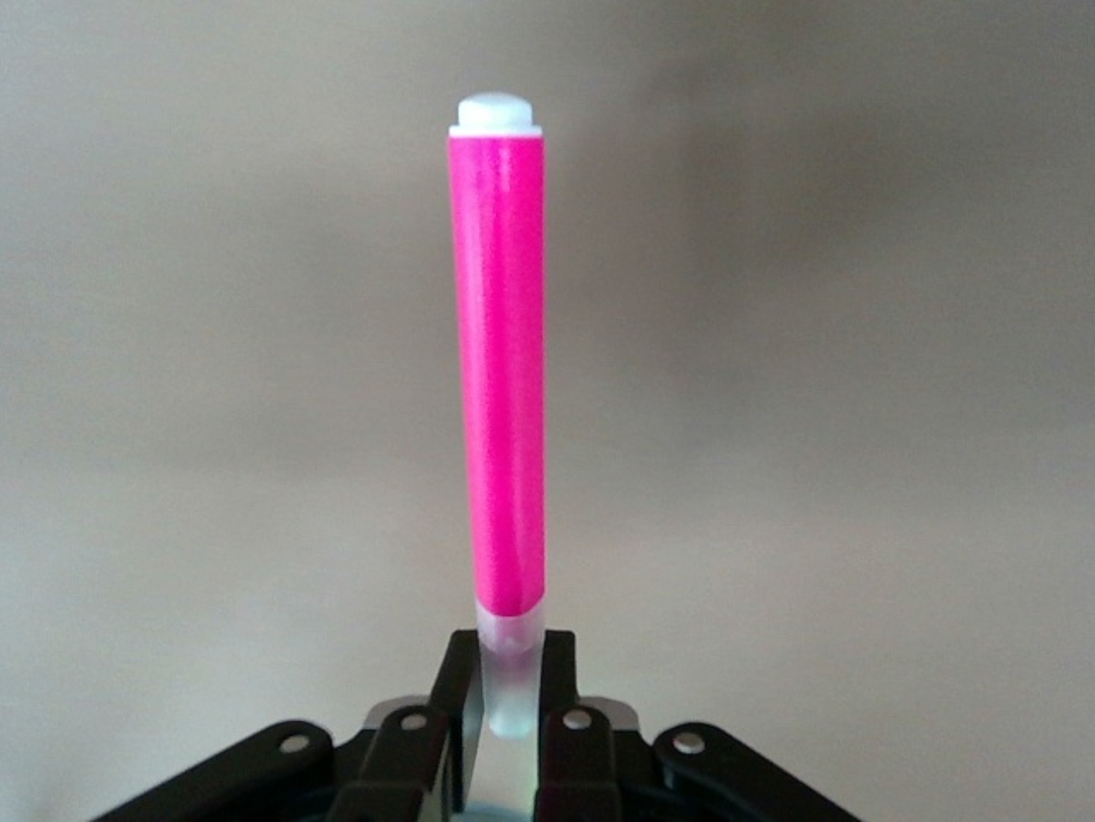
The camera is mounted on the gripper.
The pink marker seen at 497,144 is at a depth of 11 centimetres.
